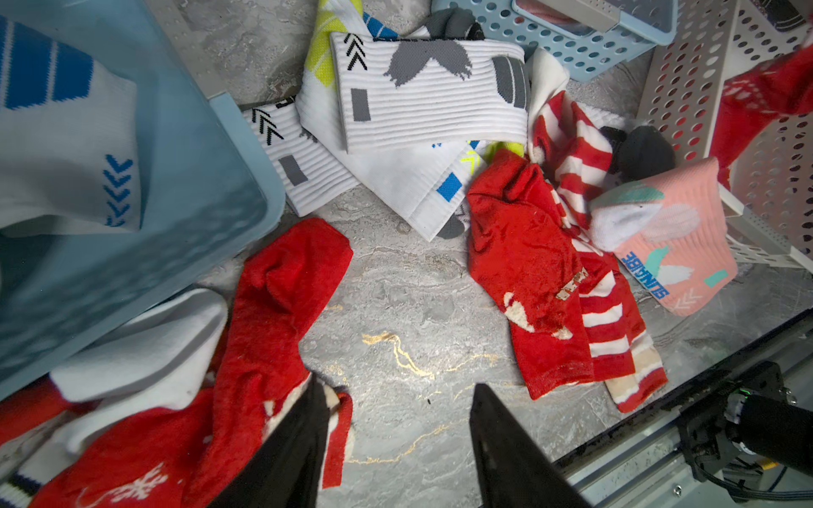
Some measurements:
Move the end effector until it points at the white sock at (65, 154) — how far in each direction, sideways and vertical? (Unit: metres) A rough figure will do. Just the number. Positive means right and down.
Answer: -0.17, -0.06
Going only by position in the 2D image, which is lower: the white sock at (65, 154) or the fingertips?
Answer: the fingertips
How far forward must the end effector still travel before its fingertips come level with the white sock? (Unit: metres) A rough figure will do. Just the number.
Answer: 0.09
